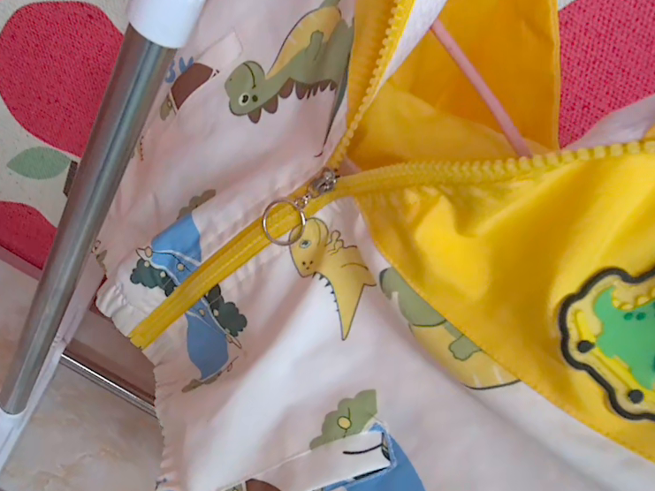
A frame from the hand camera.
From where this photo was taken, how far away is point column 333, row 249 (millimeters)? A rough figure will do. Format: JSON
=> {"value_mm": 251}
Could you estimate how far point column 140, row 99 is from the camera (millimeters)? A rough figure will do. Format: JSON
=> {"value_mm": 260}
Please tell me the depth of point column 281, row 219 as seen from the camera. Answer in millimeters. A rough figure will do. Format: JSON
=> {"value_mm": 260}
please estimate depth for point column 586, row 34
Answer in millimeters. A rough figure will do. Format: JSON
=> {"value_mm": 445}
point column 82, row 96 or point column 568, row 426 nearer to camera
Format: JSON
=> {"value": "point column 568, row 426"}
